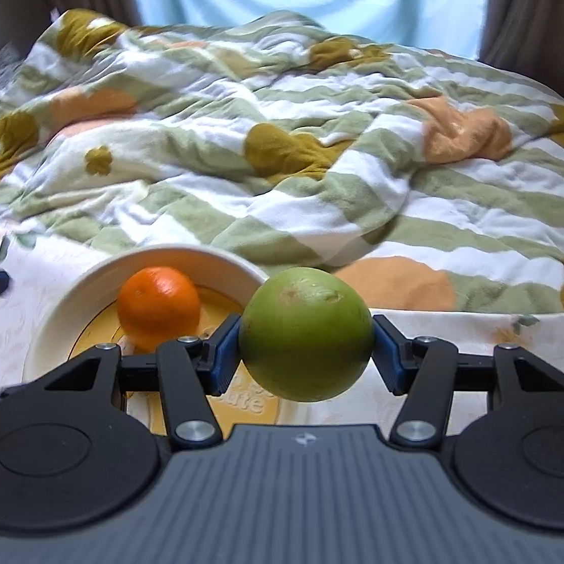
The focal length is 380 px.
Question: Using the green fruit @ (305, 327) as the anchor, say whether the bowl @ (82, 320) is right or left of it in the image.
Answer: left

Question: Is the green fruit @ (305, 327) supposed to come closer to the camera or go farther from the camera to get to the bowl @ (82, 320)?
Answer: farther

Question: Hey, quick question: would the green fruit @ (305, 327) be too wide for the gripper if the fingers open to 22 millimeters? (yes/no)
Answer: yes

